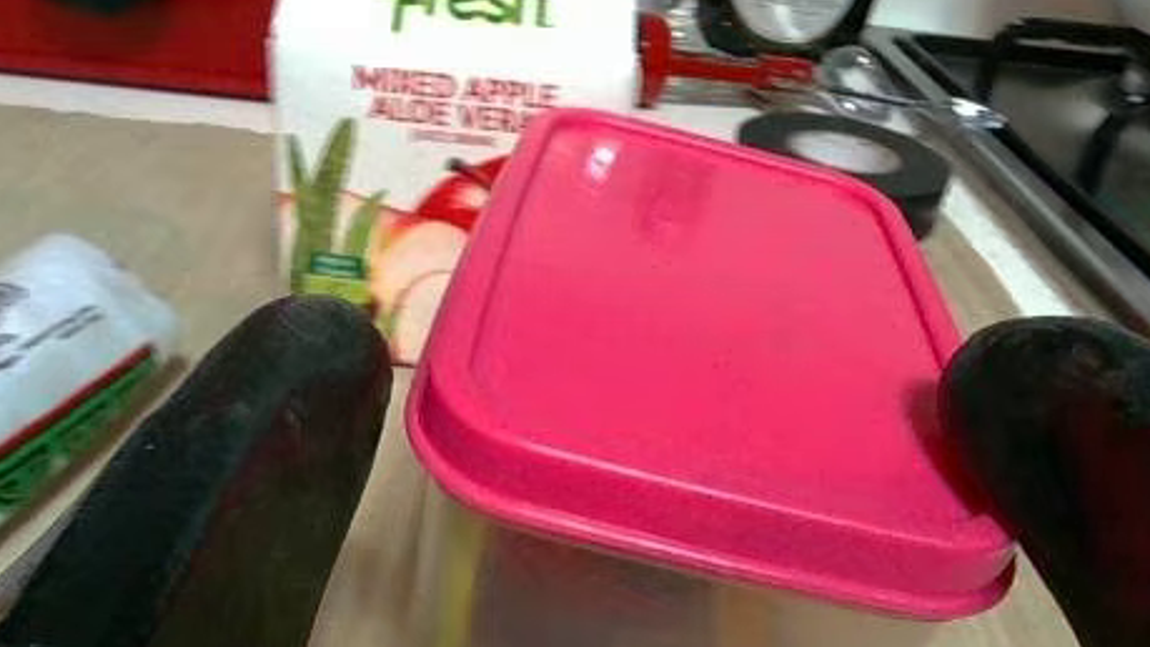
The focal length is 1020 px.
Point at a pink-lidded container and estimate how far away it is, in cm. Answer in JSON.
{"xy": [700, 545], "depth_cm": 9.2}
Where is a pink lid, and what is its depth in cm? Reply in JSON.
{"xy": [695, 339], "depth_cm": 11.3}
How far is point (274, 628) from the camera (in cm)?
7.6
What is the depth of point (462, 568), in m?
0.102
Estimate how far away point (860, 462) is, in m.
0.098
